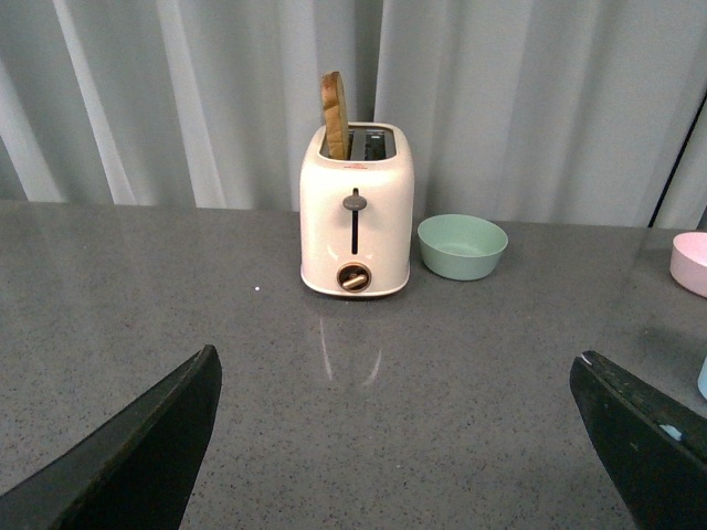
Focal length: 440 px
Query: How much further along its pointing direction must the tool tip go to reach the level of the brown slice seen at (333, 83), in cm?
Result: about 44.8 centimetres
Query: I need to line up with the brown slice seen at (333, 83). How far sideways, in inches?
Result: left 1.2 inches
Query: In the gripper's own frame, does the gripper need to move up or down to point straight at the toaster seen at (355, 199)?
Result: down
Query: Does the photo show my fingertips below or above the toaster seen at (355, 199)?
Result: below
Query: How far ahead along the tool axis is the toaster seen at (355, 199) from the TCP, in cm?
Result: about 34.1 centimetres
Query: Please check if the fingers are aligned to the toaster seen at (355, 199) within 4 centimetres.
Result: no
